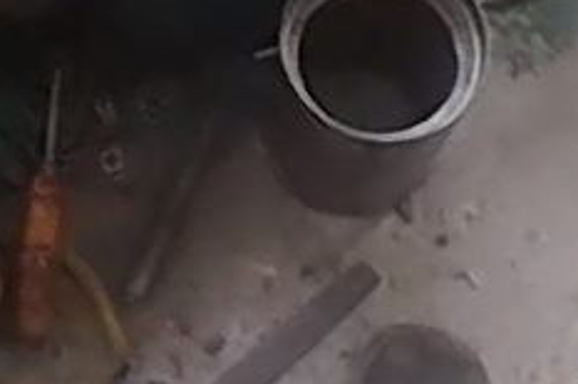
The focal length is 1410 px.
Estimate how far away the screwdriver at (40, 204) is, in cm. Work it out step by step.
Edge pixels: (58, 69), (30, 341)
Real size across the line of sight ≈ 17.7 cm
Size in the image = sqrt((58 - 30)^2 + (341 - 69)^2) = 273 px
Depth = focal length * real size / size in the image = 1410 * 17.7 / 273 = 91.4 cm
